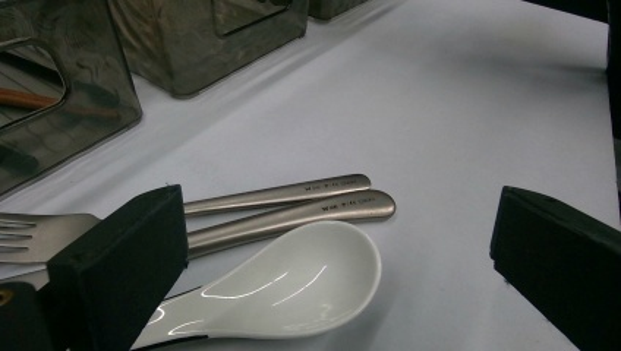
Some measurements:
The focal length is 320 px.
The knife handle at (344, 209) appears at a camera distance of 15.9 cm.
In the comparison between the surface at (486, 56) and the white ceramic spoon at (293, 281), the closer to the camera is the white ceramic spoon at (293, 281).
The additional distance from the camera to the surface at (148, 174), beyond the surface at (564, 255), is 10.1 cm.
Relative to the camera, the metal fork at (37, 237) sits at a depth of 13.3 cm.
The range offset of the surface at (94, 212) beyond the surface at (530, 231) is 7.5 cm.
